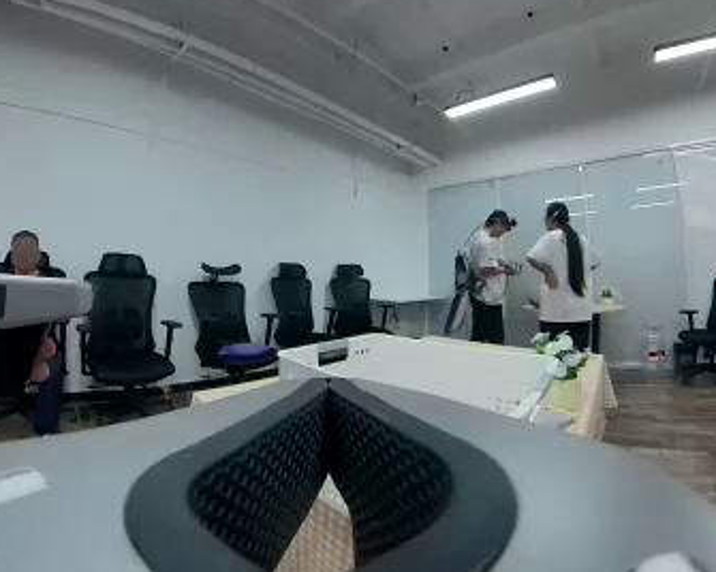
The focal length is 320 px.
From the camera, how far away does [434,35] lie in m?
2.78

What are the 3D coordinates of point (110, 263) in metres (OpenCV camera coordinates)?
(-1.633, -0.080, 1.802)

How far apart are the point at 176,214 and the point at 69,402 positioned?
160.7cm

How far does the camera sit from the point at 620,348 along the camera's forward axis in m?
2.94

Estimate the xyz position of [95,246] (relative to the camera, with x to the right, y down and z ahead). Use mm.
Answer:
(-1860, -199, 1874)

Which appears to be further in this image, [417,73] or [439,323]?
[439,323]

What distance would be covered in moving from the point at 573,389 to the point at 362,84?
4.07 m

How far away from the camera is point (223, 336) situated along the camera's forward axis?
7.990 feet

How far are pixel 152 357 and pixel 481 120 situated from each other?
4529mm

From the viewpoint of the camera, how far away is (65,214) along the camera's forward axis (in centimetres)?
169.2

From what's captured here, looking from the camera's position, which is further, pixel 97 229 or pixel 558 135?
pixel 558 135

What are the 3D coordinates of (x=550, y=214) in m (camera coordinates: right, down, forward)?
(1.541, -0.511, 2.344)

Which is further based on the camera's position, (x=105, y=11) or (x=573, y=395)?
(x=105, y=11)

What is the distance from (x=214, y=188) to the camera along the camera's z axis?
2520 millimetres

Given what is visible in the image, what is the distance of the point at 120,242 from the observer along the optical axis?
200.7 centimetres

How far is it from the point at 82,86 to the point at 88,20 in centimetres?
52.0

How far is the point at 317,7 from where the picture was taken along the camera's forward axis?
237.1 cm

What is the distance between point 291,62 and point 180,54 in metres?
1.47

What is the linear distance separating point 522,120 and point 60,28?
492.8 centimetres

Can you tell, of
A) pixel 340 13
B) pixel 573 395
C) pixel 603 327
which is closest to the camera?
pixel 573 395

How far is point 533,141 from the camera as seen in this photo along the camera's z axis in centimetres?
346.2

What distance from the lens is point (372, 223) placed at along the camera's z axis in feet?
13.24

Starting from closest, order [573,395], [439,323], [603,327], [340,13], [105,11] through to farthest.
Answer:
[573,395], [105,11], [340,13], [603,327], [439,323]
